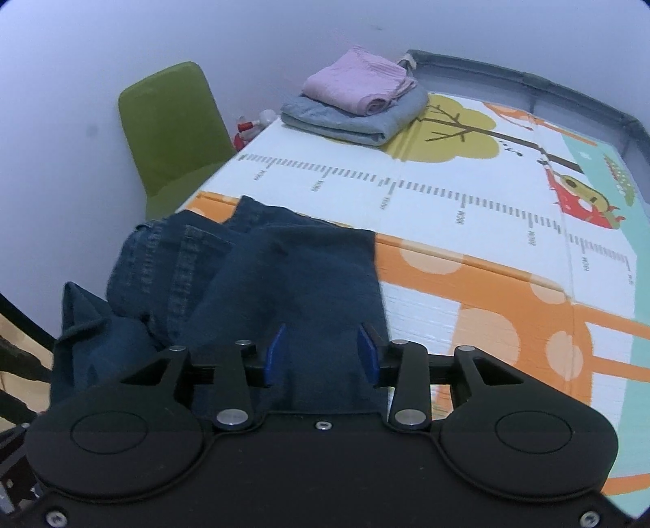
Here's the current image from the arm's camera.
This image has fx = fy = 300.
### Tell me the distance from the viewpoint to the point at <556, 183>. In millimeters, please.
445 millimeters.

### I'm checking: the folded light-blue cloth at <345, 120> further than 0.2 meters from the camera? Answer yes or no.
Yes.

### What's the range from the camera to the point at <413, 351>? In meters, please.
0.084 meters.

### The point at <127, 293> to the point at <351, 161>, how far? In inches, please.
15.5 inches.

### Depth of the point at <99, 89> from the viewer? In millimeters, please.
749 millimeters.

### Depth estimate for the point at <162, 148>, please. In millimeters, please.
982 millimeters.

